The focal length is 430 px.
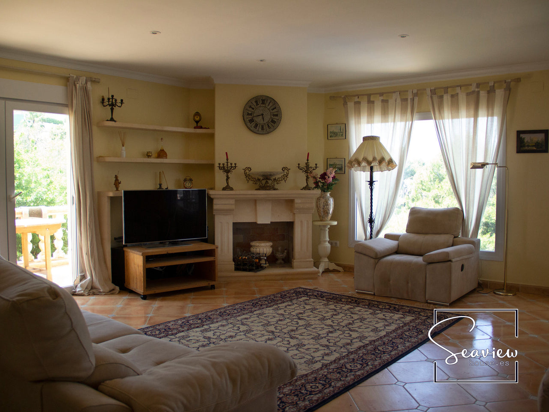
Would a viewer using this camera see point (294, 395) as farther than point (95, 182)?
No

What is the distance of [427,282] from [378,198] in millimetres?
1741

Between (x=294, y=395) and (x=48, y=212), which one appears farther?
(x=48, y=212)

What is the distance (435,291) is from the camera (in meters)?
4.24

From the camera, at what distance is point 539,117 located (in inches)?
192

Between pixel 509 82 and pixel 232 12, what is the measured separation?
344 centimetres

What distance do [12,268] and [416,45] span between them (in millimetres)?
4016

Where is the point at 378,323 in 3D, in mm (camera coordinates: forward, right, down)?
(3705, 901, 1017)

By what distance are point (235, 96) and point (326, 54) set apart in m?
1.54

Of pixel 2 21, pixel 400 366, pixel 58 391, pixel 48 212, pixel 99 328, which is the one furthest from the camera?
pixel 48 212

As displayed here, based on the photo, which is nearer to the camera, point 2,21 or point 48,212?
point 2,21

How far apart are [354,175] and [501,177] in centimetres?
183

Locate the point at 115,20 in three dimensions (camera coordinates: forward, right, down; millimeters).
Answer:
(3571, -1320, -1538)

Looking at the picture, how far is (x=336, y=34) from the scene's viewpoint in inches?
154

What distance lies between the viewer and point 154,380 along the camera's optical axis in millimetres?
1376

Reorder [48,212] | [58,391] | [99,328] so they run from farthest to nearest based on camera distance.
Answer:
[48,212] → [99,328] → [58,391]

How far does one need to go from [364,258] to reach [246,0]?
9.34 feet

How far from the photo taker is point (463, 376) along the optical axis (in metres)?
2.67

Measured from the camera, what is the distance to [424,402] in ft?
7.77

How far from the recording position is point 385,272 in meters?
4.54

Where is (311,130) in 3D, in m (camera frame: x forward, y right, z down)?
(6.15, 0.52, -1.08)

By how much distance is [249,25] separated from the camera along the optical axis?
3694 mm

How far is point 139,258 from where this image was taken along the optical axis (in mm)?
4627
